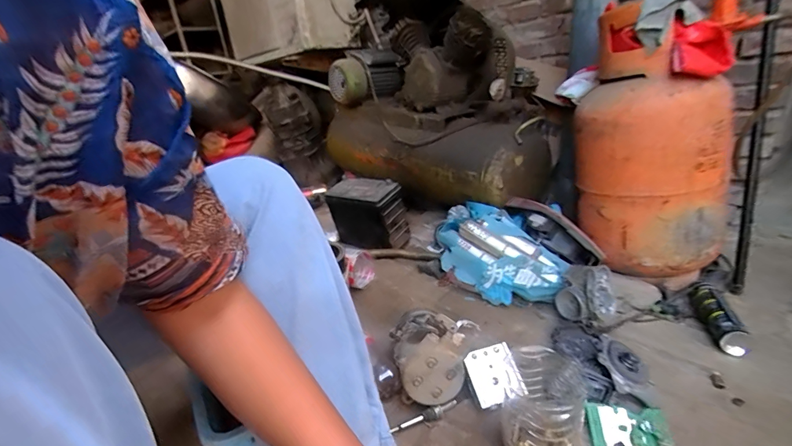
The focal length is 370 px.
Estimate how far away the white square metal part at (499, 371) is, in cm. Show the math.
Opposite edges: (480, 348), (502, 404)
Actual size ≈ 10.2 cm
Size in pixels = √((502 - 480)² + (404 - 348)²) = 60 px
Depth = focal length · actual size / size in pixels = 370 · 10.2 / 60 = 62.9 cm
